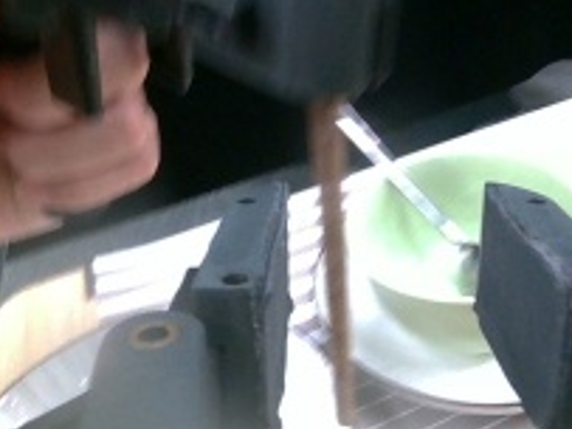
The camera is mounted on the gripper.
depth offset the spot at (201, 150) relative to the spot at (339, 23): 1348 millimeters
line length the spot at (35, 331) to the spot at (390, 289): 250 millimeters
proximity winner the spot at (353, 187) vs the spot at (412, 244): the spot at (412, 244)
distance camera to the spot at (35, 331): 410 millimeters
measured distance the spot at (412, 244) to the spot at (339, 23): 267 millimeters
